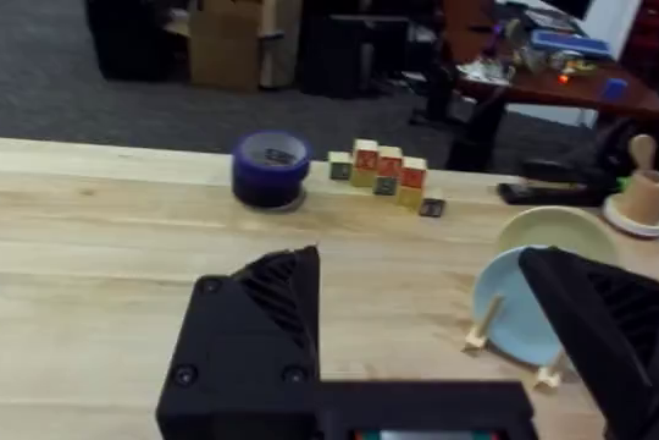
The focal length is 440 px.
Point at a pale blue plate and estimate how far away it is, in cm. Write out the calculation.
Position in the image: (522, 335)
Edge pixels: (492, 261), (528, 362)
Size in the image = √((528 − 492)² + (362 − 261)²) = 107 px
Actual size ≈ 10.2 cm
Distance from the camera = focal length × actual size / size in the image = 440 × 10.2 / 107 = 41.9 cm
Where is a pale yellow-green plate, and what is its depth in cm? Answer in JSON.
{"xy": [560, 226], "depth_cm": 42.6}
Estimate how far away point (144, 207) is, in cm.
55.2
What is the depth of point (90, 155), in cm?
63.2
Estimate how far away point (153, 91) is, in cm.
302.2
